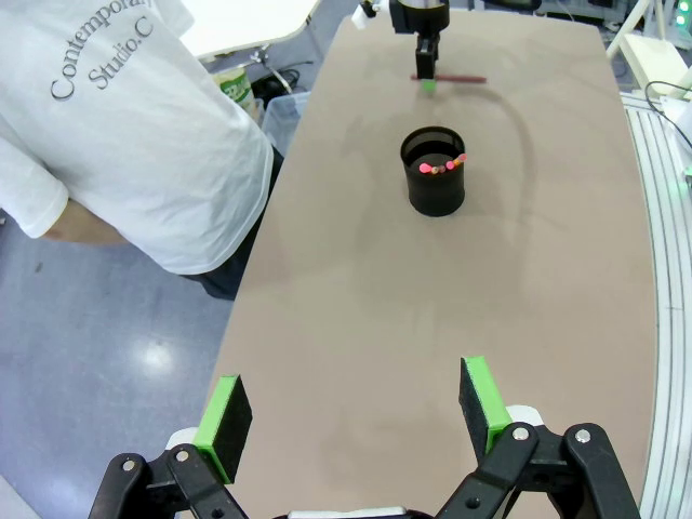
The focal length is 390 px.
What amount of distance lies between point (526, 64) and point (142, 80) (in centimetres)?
67.6

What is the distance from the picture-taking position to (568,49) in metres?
0.623

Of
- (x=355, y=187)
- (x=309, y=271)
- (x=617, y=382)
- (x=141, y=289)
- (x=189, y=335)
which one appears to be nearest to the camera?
(x=617, y=382)

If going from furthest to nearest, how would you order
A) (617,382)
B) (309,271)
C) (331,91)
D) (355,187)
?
(331,91) → (355,187) → (309,271) → (617,382)

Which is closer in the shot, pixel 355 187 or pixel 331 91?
pixel 355 187

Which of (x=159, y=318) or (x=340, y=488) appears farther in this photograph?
(x=159, y=318)

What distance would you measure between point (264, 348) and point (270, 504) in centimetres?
21.5

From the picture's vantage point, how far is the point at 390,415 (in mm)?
455

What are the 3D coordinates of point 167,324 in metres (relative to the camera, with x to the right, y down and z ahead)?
(-0.867, 0.273, 1.723)

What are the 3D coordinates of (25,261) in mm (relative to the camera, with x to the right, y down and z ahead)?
(-2516, -51, 2309)

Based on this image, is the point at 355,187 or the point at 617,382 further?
the point at 355,187

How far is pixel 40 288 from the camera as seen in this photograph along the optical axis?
2.124 metres

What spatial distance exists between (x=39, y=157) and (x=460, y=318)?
2.134 feet

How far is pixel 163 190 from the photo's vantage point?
60.1 cm

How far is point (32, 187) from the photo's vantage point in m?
0.427

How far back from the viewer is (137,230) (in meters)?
0.638

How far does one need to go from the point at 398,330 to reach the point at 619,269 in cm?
31.9

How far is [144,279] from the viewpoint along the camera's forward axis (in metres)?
1.870

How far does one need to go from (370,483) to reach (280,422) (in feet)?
0.464

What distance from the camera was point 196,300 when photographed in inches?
68.25

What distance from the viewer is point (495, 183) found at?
0.546 m

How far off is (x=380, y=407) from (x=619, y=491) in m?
0.415

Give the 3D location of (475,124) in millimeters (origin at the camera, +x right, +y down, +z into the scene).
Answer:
(208, -236, 597)
